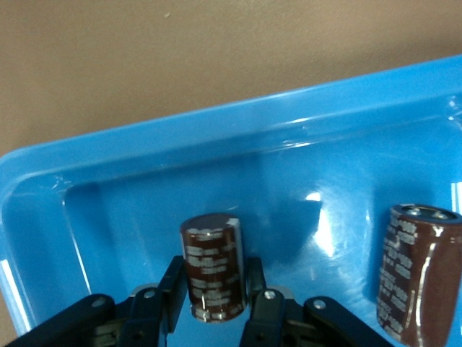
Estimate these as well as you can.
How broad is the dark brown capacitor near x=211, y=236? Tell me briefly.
Something like 2.8 cm.
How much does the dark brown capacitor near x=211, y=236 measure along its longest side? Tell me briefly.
I'd put the dark brown capacitor near x=211, y=236 at 5.2 cm.
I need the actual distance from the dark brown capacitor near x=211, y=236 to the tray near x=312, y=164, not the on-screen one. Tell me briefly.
Looks like 6.2 cm.
